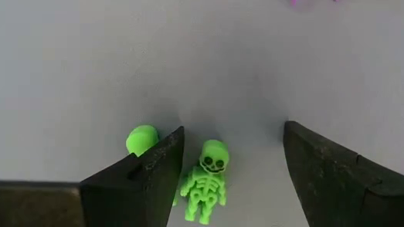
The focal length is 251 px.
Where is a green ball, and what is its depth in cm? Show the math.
Pixel: (141, 138)
Endpoints: (127, 148), (155, 128)
Size in the image = sqrt((155 - 127)^2 + (148 - 128)^2) = 34 px
Physical size: about 1.4 cm
Depth = focal length * physical size / size in the image = 251 * 1.4 / 34 = 10.3 cm
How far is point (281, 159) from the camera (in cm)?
11.3
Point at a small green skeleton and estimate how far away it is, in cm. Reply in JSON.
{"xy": [206, 179], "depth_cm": 10.2}
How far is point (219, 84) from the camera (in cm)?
10.6
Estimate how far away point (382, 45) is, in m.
0.104
